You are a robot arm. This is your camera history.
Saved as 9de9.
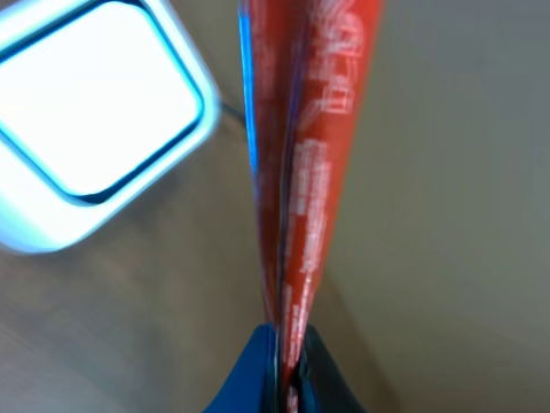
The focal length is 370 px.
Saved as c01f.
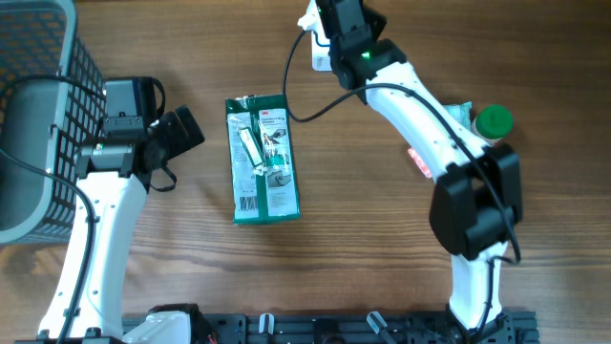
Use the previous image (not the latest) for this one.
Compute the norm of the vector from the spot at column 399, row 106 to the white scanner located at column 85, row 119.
About 19.9 cm
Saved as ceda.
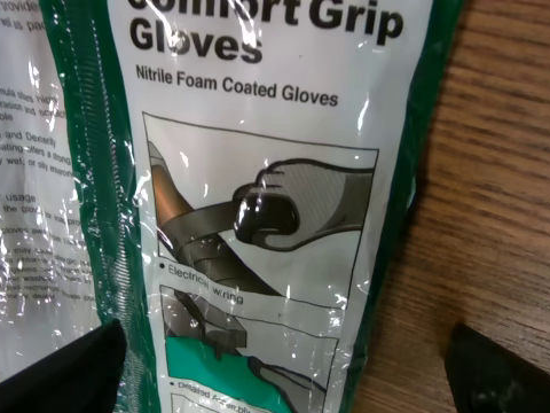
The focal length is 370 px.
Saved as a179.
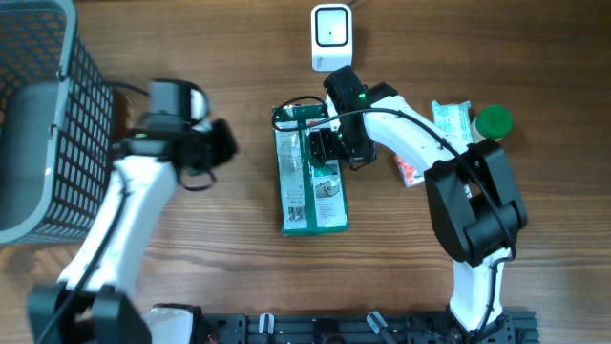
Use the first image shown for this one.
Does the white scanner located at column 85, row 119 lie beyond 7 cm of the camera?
Yes
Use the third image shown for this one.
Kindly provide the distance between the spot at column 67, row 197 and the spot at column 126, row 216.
About 2.1 cm
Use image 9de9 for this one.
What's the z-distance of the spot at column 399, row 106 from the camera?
About 26.0 cm
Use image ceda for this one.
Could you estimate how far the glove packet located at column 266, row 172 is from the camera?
About 7.4 cm
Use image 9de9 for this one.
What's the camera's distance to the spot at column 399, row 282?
About 41.4 cm
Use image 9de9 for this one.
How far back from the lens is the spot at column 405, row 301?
About 43.5 cm
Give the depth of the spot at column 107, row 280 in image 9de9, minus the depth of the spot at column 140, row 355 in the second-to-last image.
13.5 cm
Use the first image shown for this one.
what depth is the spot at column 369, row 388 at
About 60.2 cm
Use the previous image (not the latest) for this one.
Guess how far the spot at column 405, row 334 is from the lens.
About 9.8 cm
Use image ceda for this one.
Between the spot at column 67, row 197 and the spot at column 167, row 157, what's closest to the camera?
The spot at column 167, row 157
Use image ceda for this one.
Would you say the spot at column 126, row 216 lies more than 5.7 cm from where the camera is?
Yes
